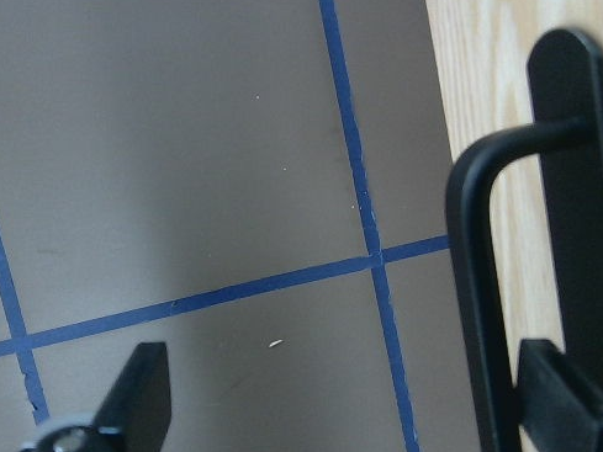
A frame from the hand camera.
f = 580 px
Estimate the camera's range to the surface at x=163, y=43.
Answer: 14.1 in
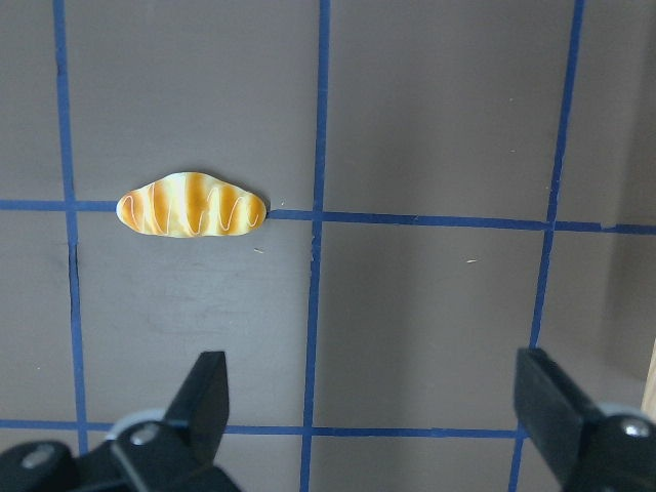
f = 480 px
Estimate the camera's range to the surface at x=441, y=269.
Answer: 19.4 in
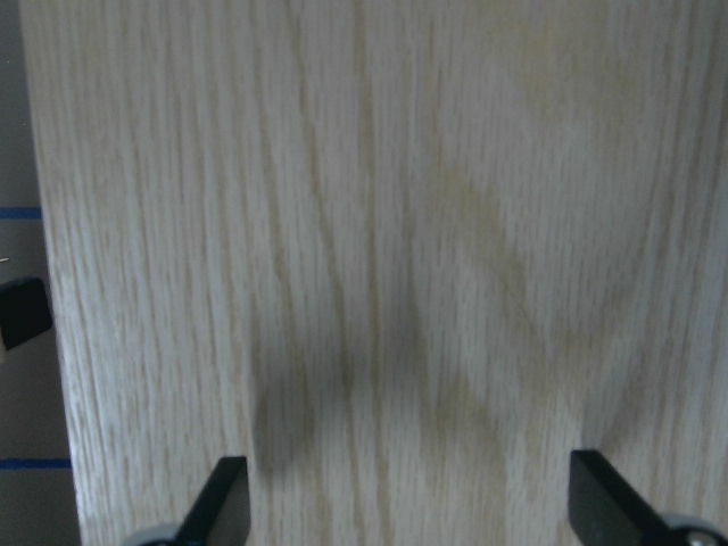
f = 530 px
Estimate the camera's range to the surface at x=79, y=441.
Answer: 6.6 in
